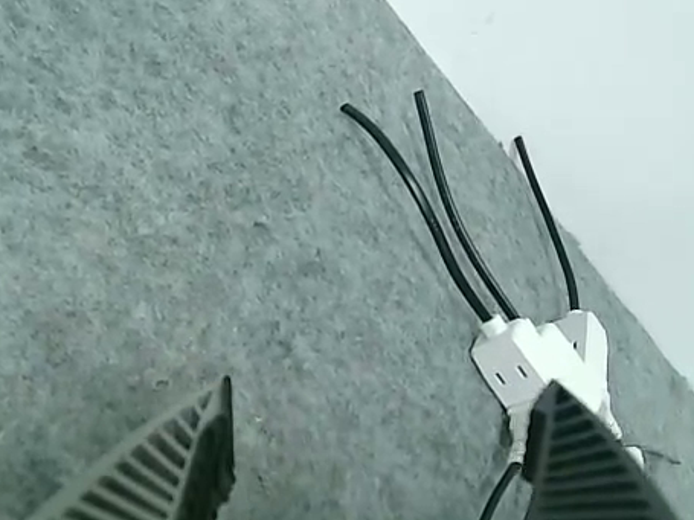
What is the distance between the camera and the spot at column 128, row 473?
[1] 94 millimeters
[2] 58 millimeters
1

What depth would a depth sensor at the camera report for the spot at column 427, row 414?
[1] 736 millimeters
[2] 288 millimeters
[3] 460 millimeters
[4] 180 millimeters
2

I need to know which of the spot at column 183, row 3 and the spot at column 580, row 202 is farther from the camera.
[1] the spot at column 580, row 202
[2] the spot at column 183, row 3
1

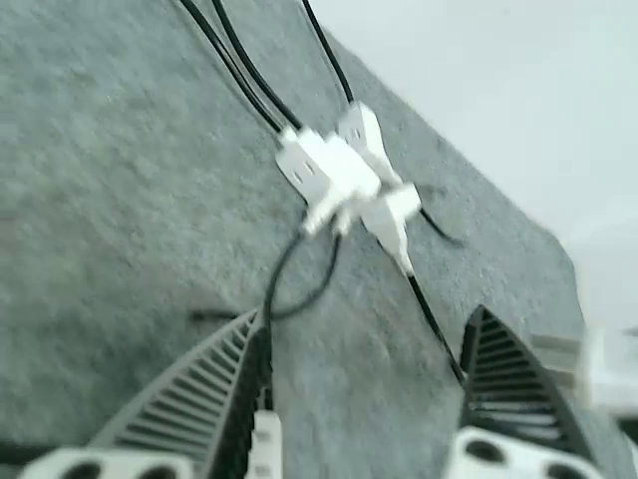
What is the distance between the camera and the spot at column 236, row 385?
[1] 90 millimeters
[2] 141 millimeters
1

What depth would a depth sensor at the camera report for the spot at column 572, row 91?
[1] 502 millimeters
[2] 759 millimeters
1

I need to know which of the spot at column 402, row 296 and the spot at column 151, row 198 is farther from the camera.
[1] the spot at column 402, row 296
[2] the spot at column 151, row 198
1

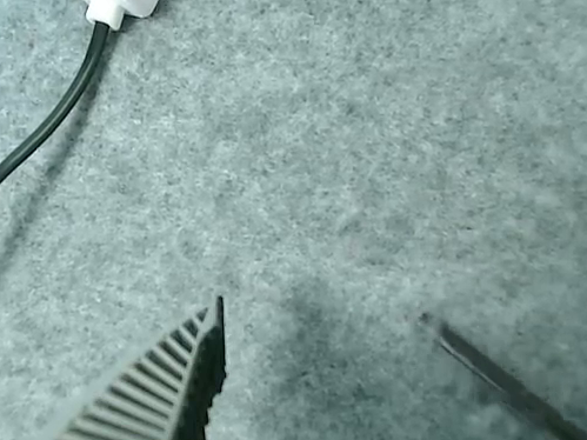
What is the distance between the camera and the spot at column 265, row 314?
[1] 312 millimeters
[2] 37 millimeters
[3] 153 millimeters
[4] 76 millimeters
3

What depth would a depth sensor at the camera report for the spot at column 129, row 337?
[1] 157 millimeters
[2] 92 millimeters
1

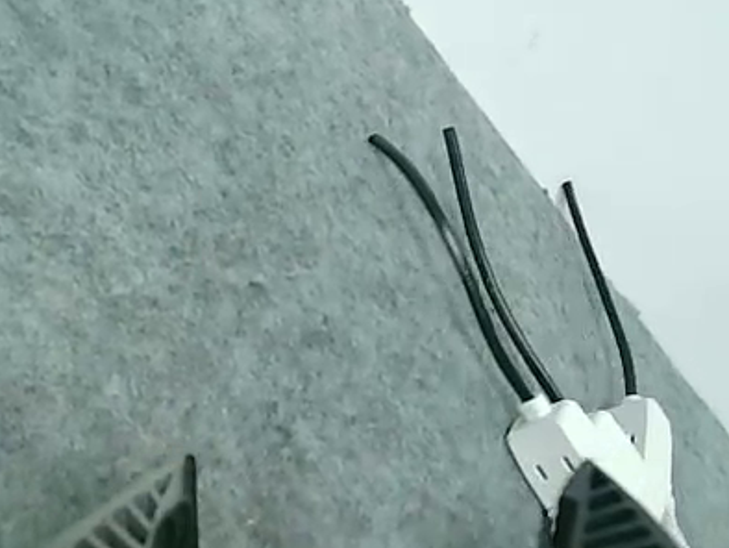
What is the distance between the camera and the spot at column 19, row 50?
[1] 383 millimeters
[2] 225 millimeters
2

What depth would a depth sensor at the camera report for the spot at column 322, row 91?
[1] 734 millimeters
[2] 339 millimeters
2

